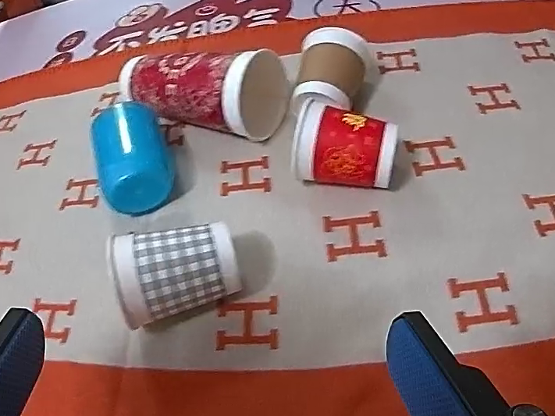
From the viewpoint of this photo, the blue plastic cup at [136, 172] is 41.2 cm away.
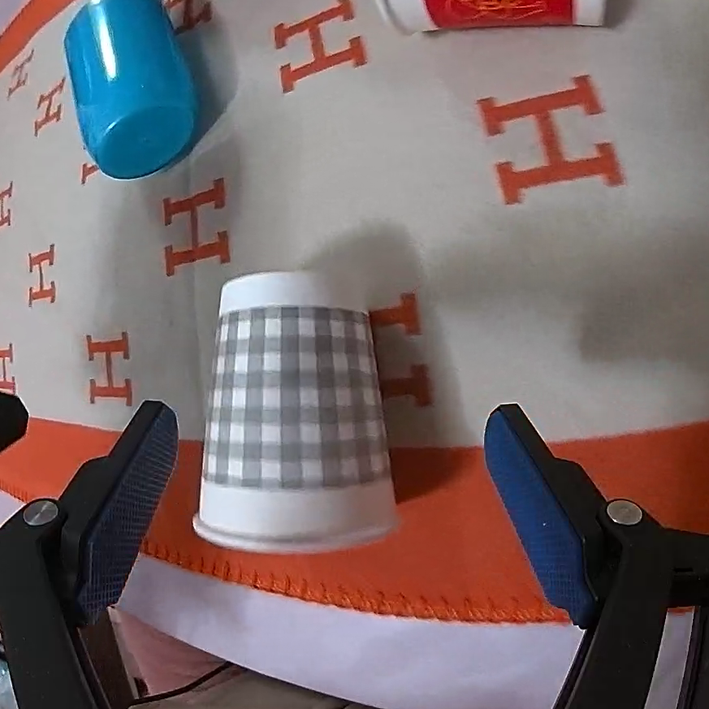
From the viewpoint of this photo, the grey checked paper cup at [297, 456] is 14.2 cm away.
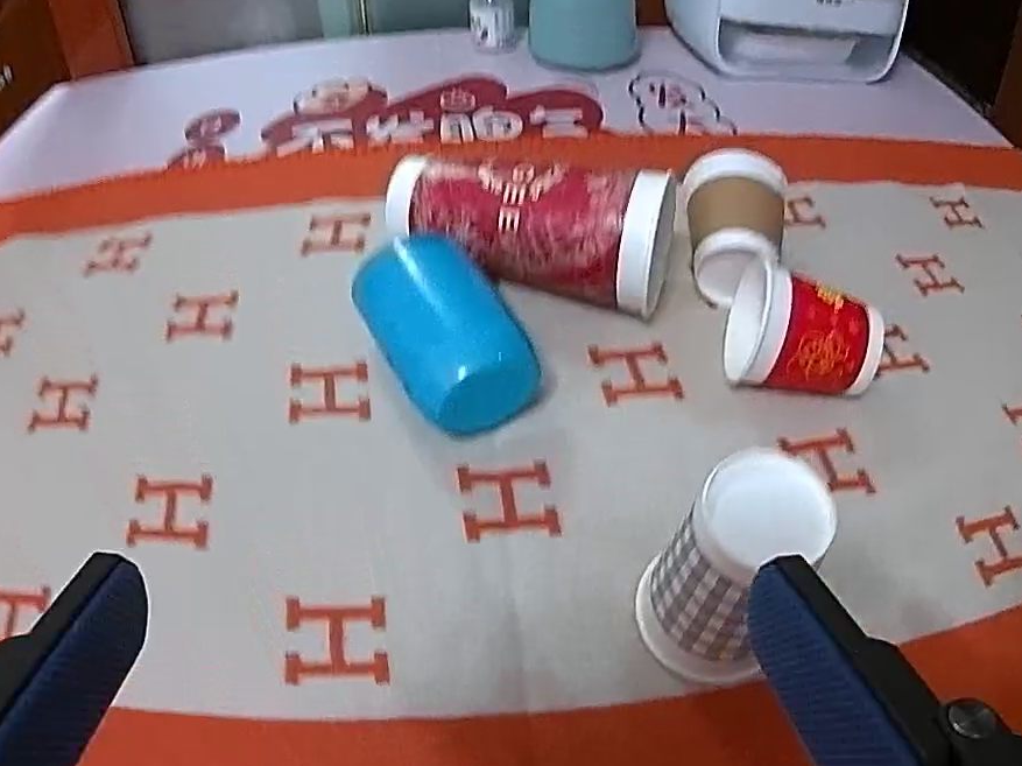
From the viewpoint of this photo, the tall red patterned cup at [589, 234] is 38.7 cm away.
